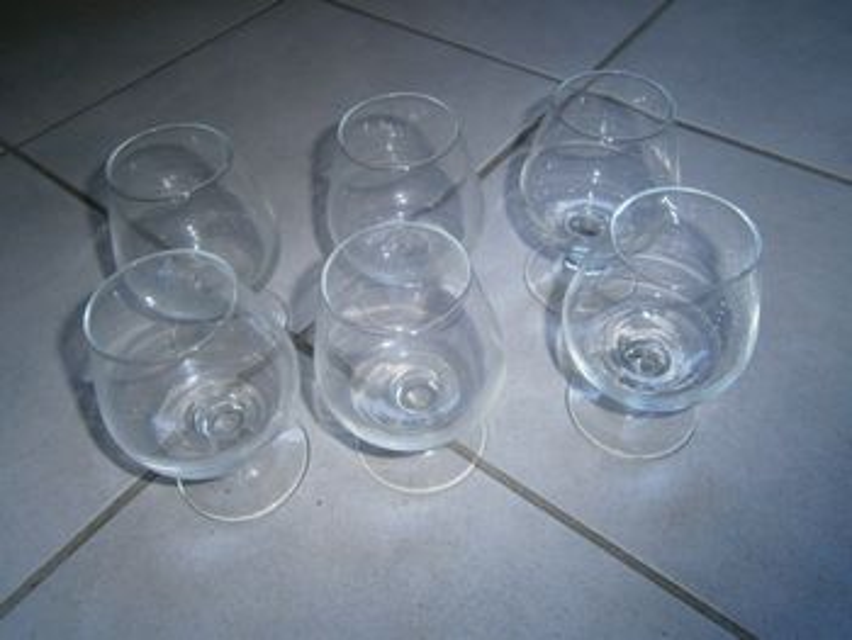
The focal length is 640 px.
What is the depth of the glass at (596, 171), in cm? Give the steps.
Edge pixels: (675, 110), (523, 271)
Real span ≈ 12.5 cm
Span in the image = √((675 − 523)² + (271 − 110)²) = 221 px
Distance = focal length × real span / span in the image = 640 × 12.5 / 221 = 36.2 cm
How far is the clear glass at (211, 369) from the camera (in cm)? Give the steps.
Edge pixels: (199, 249), (200, 515)
Real span ≈ 12.1 cm
Span in the image = √((200 − 199)² + (515 − 249)²) = 266 px
Distance = focal length × real span / span in the image = 640 × 12.1 / 266 = 29.1 cm
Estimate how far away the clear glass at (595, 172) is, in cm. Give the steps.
Edge pixels: (674, 110), (524, 269)
Real span ≈ 12.4 cm
Span in the image = √((674 − 524)² + (269 − 110)²) = 219 px
Distance = focal length × real span / span in the image = 640 × 12.4 / 219 = 36.2 cm
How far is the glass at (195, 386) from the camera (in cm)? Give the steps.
Edge pixels: (199, 249), (200, 515)
Real span ≈ 12.1 cm
Span in the image = √((200 − 199)² + (515 − 249)²) = 266 px
Distance = focal length × real span / span in the image = 640 × 12.1 / 266 = 29.1 cm
